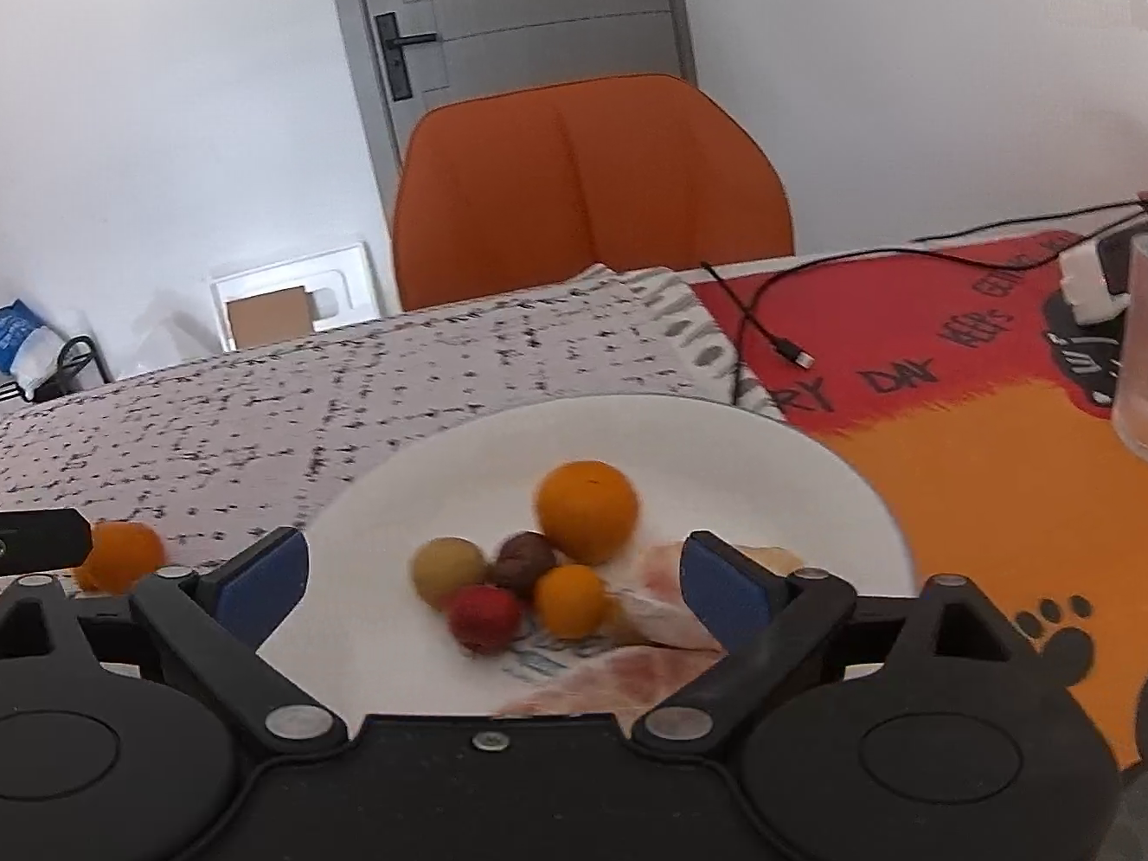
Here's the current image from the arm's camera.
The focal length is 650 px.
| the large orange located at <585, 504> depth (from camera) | 22.0 centimetres. |
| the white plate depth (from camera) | 23.5 centimetres. |
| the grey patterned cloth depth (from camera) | 37.1 centimetres. |
